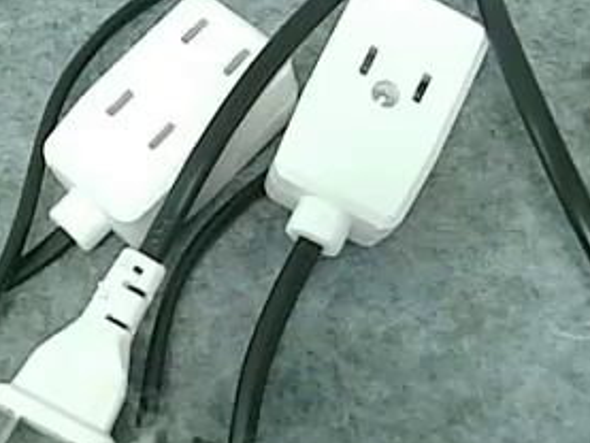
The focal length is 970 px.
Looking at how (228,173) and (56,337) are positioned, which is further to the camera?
(228,173)

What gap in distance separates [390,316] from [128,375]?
48 mm

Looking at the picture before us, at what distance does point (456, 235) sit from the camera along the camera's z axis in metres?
0.18

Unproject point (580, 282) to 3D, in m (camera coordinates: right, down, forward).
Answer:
(0.051, 0.011, 0.176)

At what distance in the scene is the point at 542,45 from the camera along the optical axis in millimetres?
200

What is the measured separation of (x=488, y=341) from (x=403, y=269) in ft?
0.07

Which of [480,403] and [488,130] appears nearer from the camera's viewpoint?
[480,403]

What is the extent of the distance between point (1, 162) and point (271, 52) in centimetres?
5.5

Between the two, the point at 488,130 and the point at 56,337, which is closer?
the point at 56,337

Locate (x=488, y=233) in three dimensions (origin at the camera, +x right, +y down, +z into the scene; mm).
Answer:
(36, 2, 180)

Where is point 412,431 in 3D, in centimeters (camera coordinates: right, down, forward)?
(2.0, 3.6, 16.5)

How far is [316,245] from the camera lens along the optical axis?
0.17 m

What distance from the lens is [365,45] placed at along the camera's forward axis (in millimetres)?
188

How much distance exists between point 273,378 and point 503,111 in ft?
0.23

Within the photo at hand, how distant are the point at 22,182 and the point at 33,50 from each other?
2.9cm

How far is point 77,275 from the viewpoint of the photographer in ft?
0.57

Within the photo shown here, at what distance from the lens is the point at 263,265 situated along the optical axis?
0.589 ft

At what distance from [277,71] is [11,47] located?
0.180 ft

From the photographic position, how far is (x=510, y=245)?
0.586 ft

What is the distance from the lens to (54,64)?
195mm

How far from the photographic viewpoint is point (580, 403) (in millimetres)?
167
